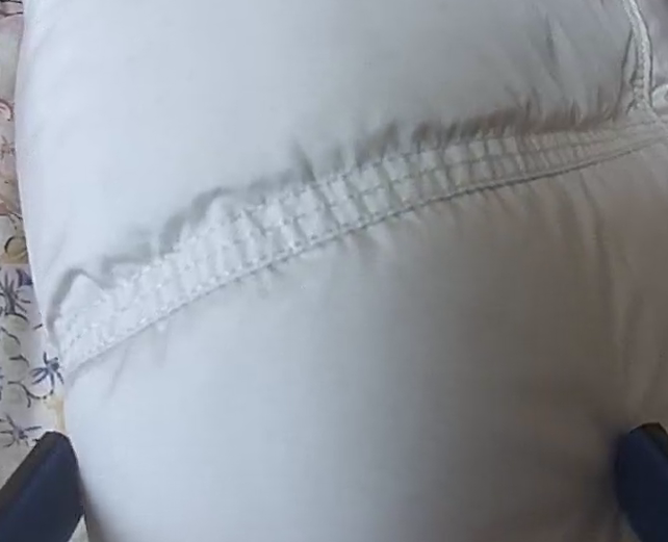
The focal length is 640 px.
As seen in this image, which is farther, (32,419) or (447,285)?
(32,419)

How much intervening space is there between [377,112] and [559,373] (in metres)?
0.052

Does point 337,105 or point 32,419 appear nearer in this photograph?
point 337,105

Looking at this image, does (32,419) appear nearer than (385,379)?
No

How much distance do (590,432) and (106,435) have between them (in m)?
0.083

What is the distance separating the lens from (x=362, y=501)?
0.088 m

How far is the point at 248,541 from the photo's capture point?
8.9 cm

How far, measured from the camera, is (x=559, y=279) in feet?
0.339

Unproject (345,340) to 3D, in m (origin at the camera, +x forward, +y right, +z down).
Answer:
(0.093, 0.002, 0.010)

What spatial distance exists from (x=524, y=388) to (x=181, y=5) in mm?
90

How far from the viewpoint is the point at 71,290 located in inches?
4.42

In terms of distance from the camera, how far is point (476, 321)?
96 mm

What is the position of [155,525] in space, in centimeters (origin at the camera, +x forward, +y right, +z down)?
(9.5, -2.9, 4.1)

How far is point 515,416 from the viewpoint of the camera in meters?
0.095

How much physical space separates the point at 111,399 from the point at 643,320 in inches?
3.81

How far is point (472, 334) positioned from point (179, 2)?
0.079 m

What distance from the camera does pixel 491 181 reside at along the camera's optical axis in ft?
0.338

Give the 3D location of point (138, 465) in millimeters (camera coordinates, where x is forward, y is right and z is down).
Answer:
(98, -32, 32)

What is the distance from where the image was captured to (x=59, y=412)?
13.9 centimetres

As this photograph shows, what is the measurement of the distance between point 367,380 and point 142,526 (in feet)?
0.149

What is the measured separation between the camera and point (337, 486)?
0.291 feet
